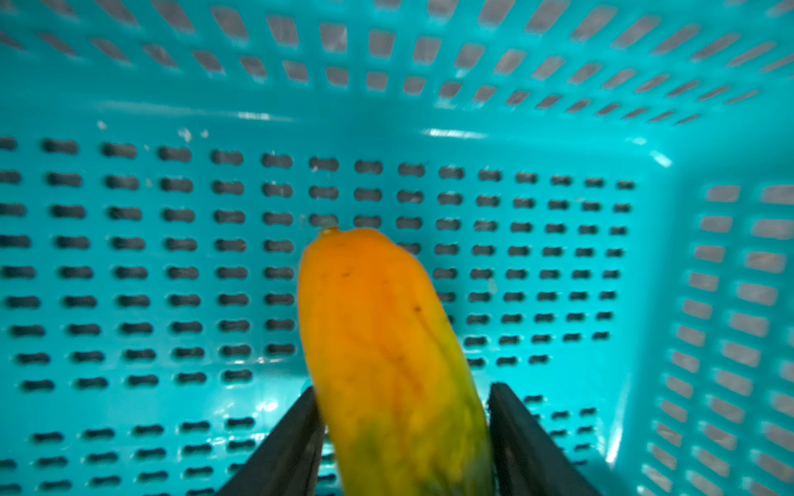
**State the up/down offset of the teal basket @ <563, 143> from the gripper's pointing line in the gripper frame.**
0.072 meters up

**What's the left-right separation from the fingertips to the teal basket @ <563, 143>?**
0.063 meters right

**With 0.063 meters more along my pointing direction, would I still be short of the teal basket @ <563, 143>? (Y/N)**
N

